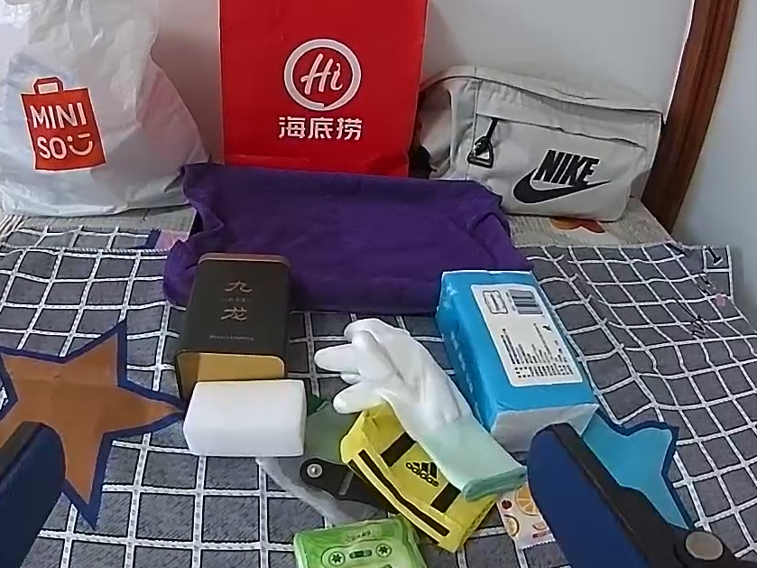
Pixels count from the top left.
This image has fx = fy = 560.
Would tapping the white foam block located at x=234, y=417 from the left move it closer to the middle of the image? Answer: yes
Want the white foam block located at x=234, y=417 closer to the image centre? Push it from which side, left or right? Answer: left
